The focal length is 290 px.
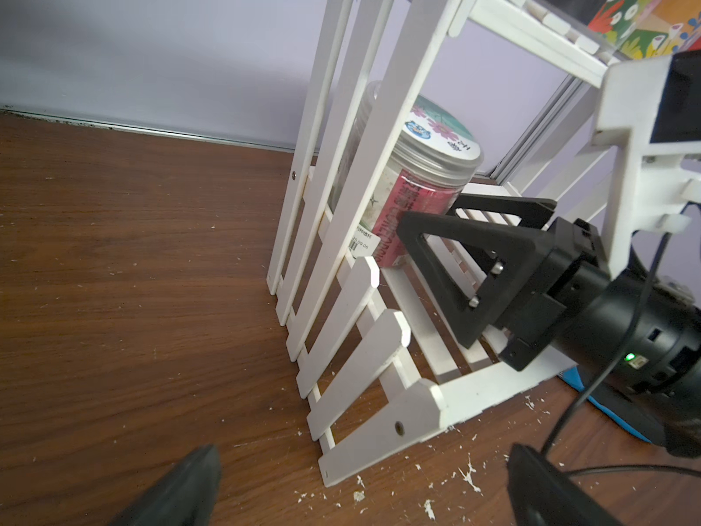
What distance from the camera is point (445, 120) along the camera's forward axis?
19.6 centimetres

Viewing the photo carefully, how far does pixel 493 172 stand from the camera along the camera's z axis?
0.821 meters

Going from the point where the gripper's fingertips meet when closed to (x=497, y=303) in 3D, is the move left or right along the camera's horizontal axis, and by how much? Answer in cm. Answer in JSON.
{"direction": "right", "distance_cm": 7.3}

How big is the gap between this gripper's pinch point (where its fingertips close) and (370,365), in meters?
0.073

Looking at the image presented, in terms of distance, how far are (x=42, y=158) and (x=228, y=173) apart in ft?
0.621

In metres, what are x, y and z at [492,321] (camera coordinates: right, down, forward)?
(0.074, 0.029, 0.151)

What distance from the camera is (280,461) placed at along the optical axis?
0.762ft

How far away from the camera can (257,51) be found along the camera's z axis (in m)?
0.464

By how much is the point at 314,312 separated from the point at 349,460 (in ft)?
0.331

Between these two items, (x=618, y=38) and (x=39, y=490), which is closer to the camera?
(x=618, y=38)

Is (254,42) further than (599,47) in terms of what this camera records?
Yes

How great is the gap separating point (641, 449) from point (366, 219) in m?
0.514

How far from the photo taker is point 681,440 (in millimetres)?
148

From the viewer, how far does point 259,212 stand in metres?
0.403

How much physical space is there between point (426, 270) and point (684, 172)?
12.2 cm

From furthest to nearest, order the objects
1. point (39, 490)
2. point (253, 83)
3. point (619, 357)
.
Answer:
point (253, 83)
point (39, 490)
point (619, 357)

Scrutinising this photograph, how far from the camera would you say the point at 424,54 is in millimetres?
118

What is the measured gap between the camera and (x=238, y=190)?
16.39 inches

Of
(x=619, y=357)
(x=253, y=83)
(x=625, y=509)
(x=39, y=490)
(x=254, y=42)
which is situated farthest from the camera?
(x=253, y=83)

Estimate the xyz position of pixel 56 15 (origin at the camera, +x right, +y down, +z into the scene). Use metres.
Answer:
(-0.335, -0.263, 0.365)

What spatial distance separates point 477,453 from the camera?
296 millimetres

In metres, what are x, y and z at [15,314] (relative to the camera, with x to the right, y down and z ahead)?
(-0.266, 0.039, 0.236)

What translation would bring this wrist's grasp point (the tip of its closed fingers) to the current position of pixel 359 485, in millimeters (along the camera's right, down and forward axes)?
(7, 121, 150)

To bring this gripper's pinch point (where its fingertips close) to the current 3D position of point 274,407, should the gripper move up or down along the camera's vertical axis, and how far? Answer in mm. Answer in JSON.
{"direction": "down", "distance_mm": 64}

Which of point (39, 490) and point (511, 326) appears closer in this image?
point (511, 326)

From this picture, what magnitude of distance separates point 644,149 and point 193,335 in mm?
327

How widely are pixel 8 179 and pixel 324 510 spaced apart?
425 mm
